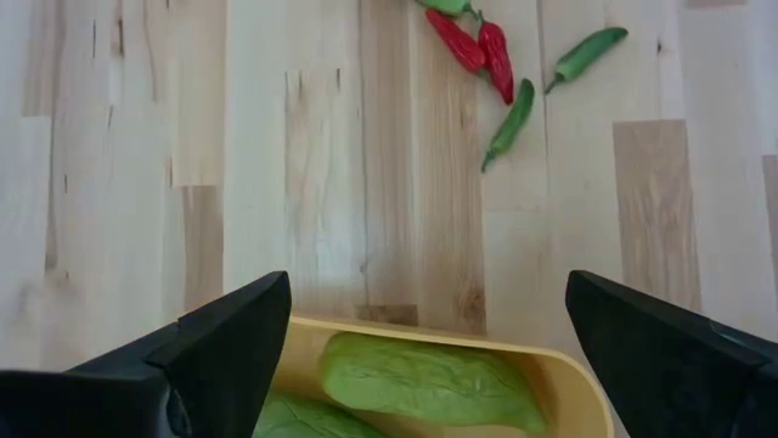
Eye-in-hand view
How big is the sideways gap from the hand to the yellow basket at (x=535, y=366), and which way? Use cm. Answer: 6.9 centimetres to the right.
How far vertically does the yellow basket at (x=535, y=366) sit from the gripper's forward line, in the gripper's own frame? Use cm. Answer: 9.5 centimetres down.
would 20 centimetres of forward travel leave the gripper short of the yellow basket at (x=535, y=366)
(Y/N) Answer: N.
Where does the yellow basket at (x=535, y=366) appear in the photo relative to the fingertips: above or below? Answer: Below.
